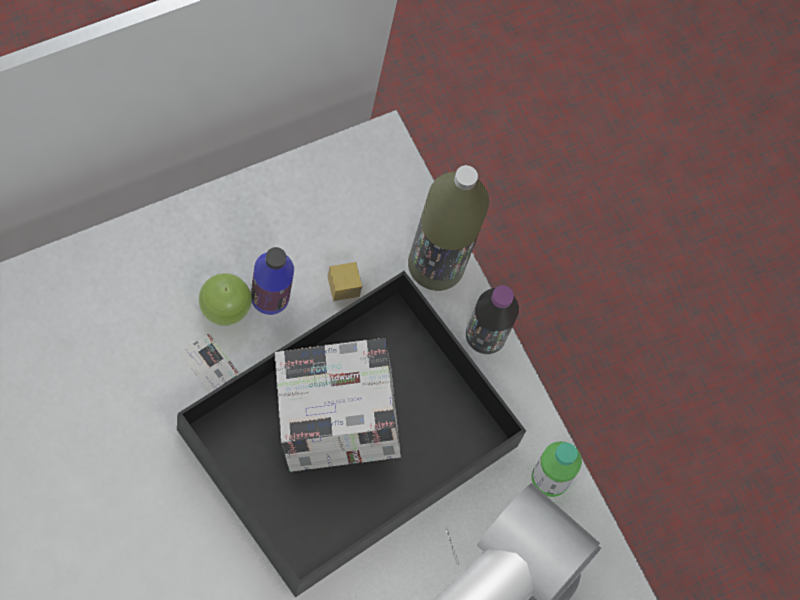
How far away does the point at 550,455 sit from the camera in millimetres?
2847

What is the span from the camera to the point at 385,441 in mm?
2806

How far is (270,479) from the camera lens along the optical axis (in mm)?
2885

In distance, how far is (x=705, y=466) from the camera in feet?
12.27

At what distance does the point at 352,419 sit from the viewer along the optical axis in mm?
2790

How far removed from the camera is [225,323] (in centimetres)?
293.0

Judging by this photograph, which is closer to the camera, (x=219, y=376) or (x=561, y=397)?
(x=219, y=376)

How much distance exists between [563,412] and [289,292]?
0.95 m

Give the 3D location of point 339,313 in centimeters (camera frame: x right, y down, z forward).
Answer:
(-8.8, 2.0, 291.7)

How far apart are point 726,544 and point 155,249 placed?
1295 mm

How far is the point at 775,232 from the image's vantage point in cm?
394.2

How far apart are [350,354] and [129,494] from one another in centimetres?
37.3

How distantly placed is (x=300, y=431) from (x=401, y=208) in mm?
456

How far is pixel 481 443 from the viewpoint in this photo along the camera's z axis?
2944mm

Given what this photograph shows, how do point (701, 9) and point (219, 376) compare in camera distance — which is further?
point (701, 9)

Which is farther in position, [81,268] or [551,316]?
[551,316]

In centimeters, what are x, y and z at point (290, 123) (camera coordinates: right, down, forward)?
(-17.4, -28.1, 319.3)
